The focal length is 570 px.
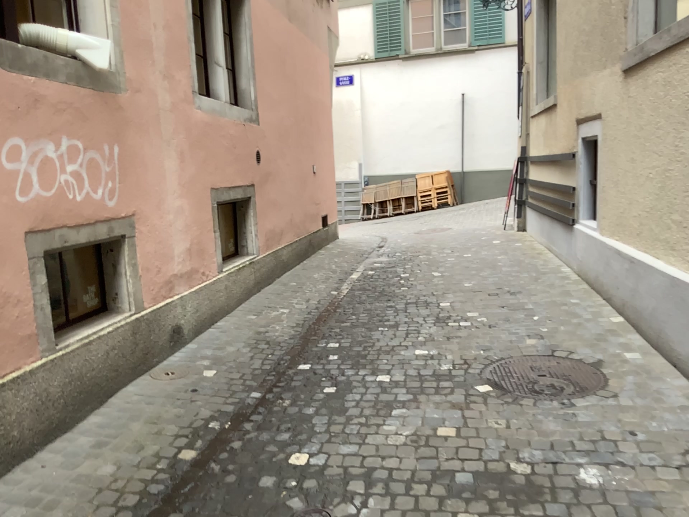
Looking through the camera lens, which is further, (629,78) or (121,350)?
(629,78)

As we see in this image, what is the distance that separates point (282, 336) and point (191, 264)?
0.99 metres

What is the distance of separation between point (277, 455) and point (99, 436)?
1.01m

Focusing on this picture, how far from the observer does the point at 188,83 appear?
16.1 ft

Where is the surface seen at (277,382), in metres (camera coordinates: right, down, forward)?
(-0.41, 0.82, 3.78)

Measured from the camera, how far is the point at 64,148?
320cm

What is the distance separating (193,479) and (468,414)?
1.46 meters

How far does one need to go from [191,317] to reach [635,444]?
337cm

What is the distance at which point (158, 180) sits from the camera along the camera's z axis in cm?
421

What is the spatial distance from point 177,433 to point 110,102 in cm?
210

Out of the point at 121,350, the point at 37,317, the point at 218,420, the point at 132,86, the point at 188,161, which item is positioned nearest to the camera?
the point at 37,317

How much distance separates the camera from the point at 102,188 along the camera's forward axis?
3.52 meters

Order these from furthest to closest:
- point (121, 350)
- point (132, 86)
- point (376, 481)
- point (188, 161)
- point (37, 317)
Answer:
1. point (188, 161)
2. point (132, 86)
3. point (121, 350)
4. point (37, 317)
5. point (376, 481)

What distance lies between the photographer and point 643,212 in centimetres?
397

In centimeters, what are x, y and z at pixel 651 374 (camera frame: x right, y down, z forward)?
(187, 69, 341)

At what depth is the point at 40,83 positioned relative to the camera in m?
3.03

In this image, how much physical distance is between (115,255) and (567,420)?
9.72 ft

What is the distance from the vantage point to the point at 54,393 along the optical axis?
3.04 m

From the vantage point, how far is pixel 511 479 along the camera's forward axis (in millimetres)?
2479

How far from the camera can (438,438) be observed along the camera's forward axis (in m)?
2.88

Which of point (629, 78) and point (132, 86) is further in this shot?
point (629, 78)

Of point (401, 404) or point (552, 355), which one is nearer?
point (401, 404)

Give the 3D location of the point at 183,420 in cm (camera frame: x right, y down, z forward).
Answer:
(-89, 92, 326)
